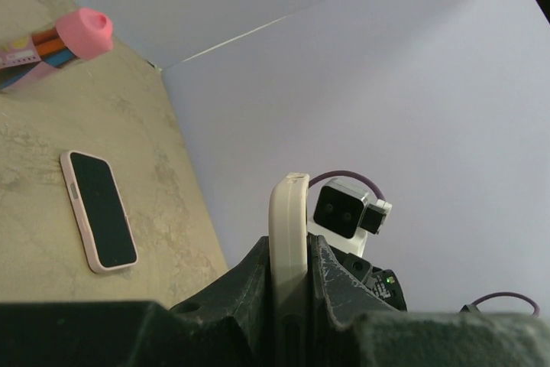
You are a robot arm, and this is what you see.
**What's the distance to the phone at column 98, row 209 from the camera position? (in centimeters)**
39.2 cm

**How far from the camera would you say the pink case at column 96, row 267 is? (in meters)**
0.359 m

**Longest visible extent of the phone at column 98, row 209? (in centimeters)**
14.9 cm

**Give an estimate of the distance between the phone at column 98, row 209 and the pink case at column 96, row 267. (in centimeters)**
7.2 cm

